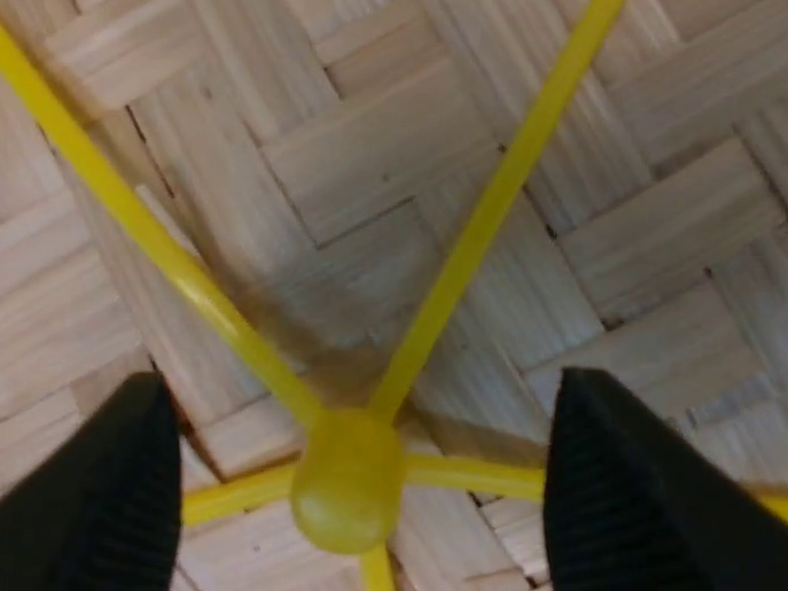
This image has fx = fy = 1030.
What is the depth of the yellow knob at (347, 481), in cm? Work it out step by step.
Actual size ~ 1.5 cm
Edges: (295, 473), (400, 489)
Apparent size = sqrt((400 - 295)**2 + (489 - 473)**2) = 106 px
Depth = focal length * actual size / apparent size = 1030 * 1.5 / 106 = 14.6 cm
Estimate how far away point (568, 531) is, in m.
0.109
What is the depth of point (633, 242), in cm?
14.1
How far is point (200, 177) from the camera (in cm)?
14.7
